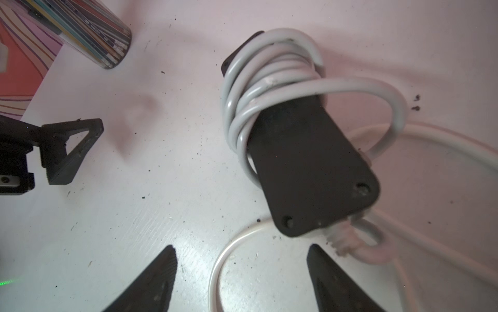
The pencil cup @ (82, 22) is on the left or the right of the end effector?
left
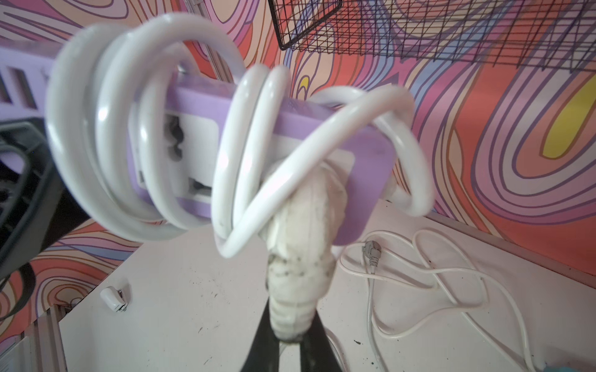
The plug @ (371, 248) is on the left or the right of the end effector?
right
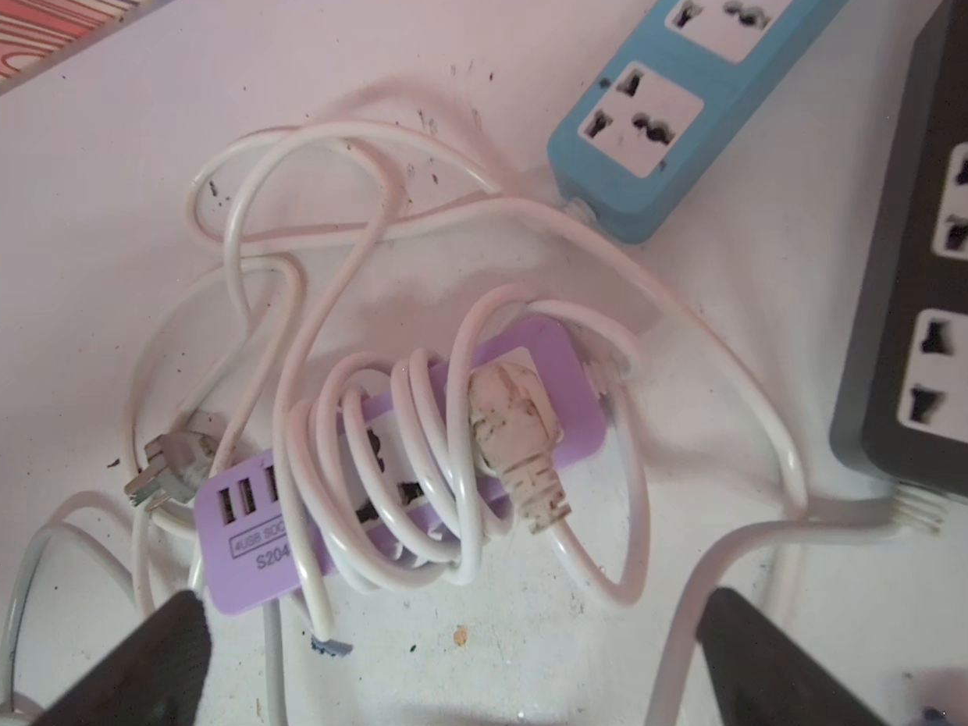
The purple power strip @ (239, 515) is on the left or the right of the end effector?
left
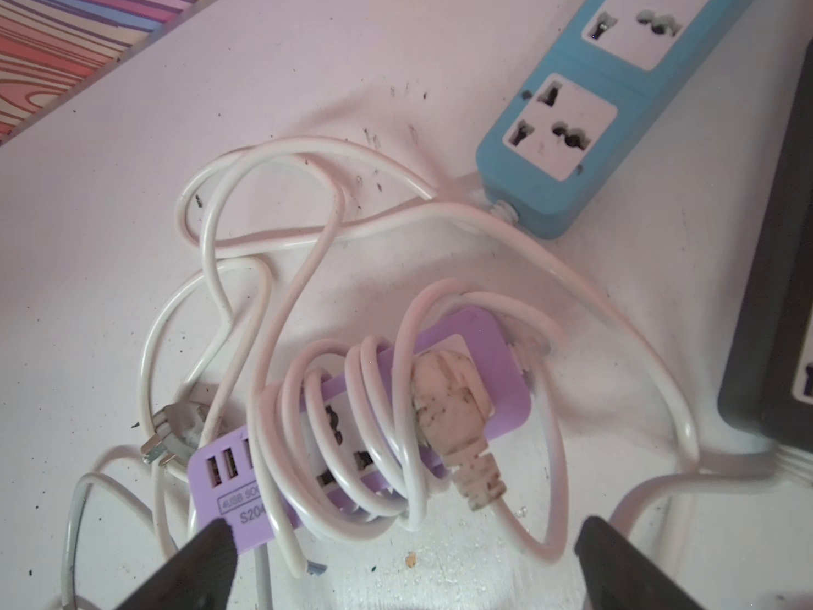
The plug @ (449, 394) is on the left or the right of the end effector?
right
